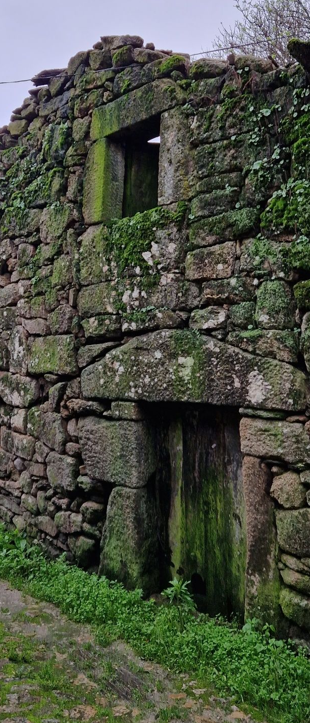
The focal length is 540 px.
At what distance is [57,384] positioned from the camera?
459 cm

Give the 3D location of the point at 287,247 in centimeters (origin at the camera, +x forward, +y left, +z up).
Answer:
(305, -75, 66)

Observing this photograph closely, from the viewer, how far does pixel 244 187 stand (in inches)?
130

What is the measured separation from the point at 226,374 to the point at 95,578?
1.83m

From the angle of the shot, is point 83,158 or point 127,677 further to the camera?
point 83,158

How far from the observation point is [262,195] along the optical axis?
3.20m

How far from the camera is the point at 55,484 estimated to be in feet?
14.8

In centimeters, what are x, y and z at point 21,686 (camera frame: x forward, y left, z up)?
(288, 68, -165)

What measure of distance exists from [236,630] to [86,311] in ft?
7.98

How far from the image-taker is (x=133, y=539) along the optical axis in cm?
384

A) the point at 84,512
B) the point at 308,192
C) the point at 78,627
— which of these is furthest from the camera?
the point at 84,512

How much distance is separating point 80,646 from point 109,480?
108 centimetres

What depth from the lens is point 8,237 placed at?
210 inches

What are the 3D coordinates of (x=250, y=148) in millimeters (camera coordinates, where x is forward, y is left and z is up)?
(3271, -593, 1326)

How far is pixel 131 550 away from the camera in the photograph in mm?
3838

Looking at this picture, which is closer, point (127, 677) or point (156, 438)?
point (127, 677)

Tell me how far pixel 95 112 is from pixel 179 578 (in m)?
3.63

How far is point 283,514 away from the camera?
9.98 ft

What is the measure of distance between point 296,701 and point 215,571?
3.53ft

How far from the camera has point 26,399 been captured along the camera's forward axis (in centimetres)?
493

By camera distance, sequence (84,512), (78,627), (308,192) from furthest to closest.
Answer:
(84,512)
(78,627)
(308,192)

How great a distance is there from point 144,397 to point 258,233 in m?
1.37
